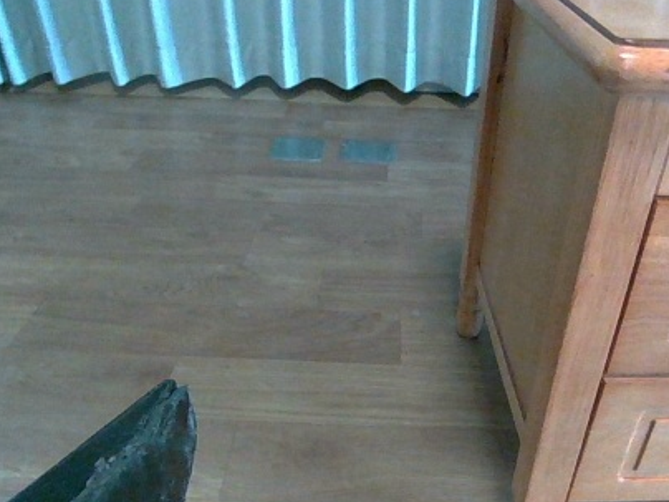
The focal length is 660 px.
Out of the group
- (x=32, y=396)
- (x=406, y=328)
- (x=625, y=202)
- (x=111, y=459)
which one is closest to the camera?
(x=111, y=459)

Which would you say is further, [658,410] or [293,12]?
[293,12]

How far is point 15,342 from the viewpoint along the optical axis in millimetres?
989

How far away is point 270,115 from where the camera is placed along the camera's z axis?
1.819 m

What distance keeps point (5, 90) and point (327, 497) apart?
70.28 inches

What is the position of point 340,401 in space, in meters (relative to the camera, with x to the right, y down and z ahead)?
(0.008, 0.196, 0.856)

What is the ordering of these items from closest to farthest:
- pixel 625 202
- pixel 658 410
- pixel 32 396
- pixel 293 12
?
1. pixel 625 202
2. pixel 658 410
3. pixel 32 396
4. pixel 293 12

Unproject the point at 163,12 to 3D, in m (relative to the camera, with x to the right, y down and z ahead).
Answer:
(-0.460, -0.644, 1.849)

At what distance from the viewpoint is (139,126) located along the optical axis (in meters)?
1.750

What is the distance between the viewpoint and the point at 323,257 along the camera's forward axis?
3.852 ft

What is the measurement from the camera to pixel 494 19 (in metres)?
0.695

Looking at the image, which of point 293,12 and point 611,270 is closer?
point 611,270

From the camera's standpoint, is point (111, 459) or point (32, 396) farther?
point (32, 396)

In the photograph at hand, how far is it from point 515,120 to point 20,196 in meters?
1.118

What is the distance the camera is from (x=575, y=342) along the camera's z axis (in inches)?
18.18

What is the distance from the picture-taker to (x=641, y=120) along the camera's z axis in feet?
1.208

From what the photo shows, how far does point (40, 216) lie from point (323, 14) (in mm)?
967

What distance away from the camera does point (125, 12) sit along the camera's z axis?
1.876 m

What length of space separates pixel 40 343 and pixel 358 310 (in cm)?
46.5

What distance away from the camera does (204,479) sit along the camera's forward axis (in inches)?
29.76

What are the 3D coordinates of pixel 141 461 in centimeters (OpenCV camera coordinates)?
(-2.4, 2.6, 8.2)

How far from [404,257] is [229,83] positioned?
1.049 m

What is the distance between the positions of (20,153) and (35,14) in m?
0.510
